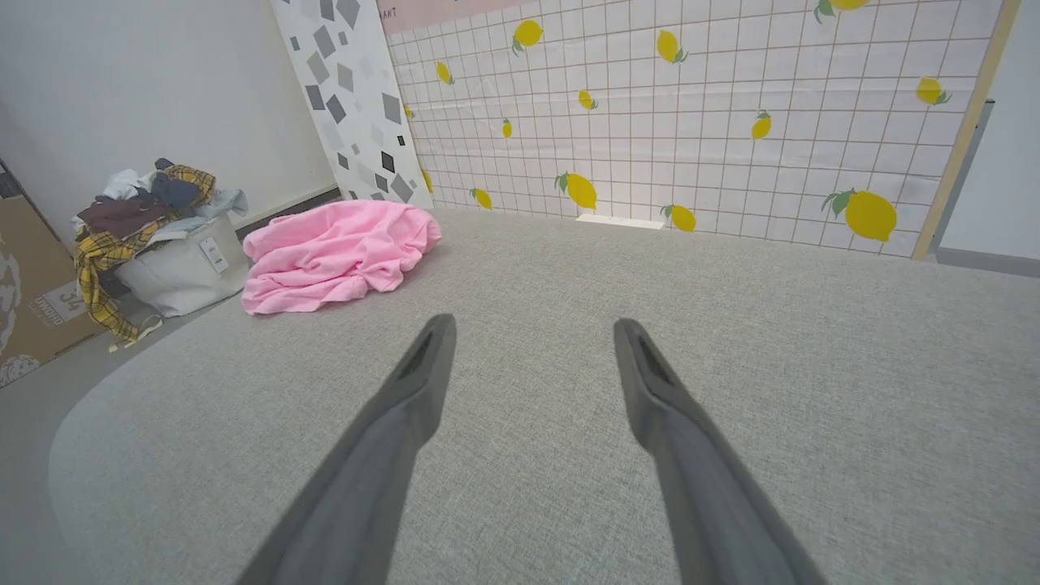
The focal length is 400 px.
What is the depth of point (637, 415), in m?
0.086
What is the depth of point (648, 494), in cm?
18.5
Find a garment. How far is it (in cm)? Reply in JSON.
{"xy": [337, 250], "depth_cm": 38.1}
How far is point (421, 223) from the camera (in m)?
0.402
